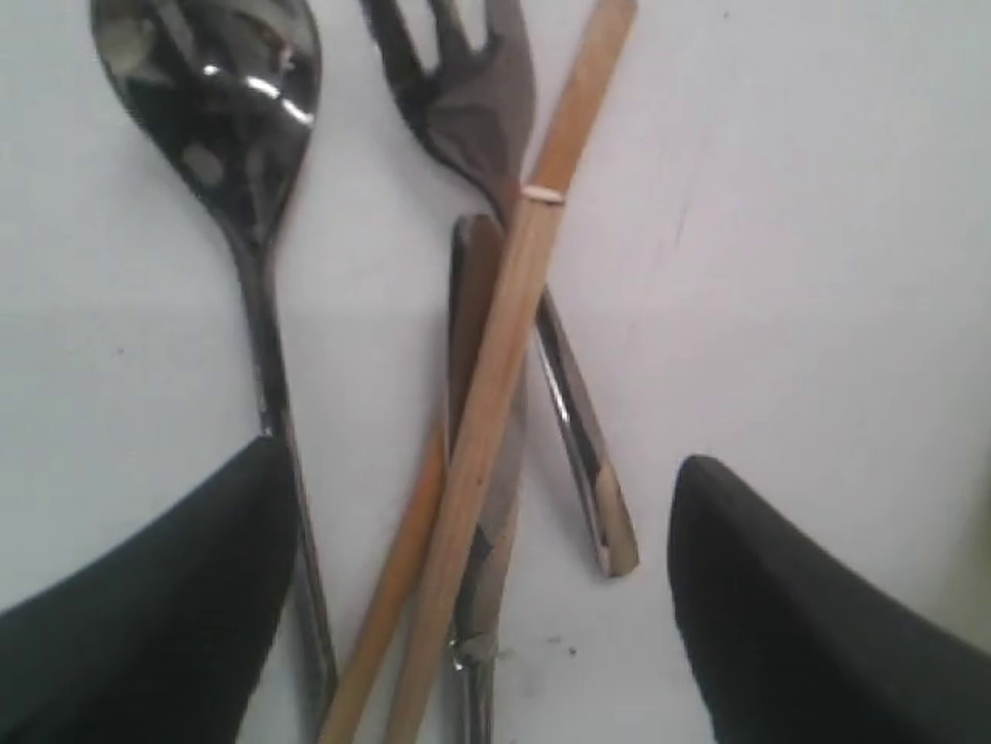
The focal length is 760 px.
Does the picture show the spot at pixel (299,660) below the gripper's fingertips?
Yes

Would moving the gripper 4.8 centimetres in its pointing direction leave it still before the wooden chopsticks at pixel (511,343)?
No

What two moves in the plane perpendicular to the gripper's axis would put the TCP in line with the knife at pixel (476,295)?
Left: 2 millimetres / up: 31 millimetres

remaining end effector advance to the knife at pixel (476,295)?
33 millimetres

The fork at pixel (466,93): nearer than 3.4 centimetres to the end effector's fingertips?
No

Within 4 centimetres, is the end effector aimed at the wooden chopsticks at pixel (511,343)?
Yes

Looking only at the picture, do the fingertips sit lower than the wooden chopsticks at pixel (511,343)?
Yes

